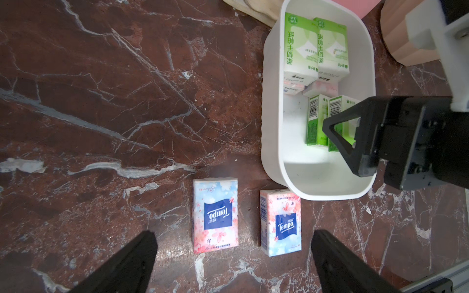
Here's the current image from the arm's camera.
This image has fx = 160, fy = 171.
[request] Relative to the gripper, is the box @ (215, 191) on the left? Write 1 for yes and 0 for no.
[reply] 1
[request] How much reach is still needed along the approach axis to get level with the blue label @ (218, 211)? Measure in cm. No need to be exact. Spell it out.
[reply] seven centimetres
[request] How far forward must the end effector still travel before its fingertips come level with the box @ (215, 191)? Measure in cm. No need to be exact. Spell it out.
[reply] eight centimetres
